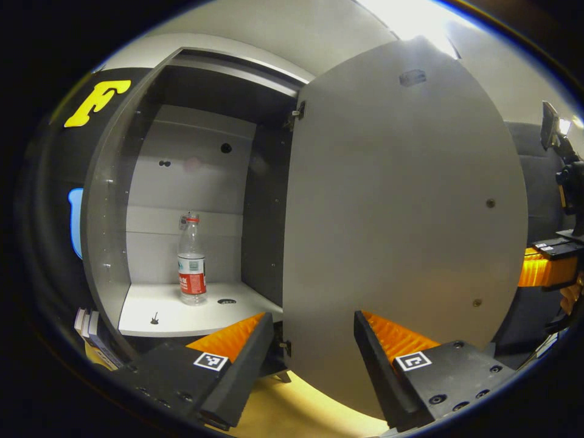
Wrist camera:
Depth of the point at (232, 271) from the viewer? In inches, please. Approximately 24.1 in
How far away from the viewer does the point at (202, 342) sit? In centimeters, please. Approximately 9.0 cm
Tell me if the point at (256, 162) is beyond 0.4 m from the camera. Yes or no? Yes
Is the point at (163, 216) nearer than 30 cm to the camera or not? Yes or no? No
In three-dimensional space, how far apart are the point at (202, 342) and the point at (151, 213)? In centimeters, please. Approximately 51.4 cm
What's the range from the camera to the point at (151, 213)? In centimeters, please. Approximately 45.4 cm
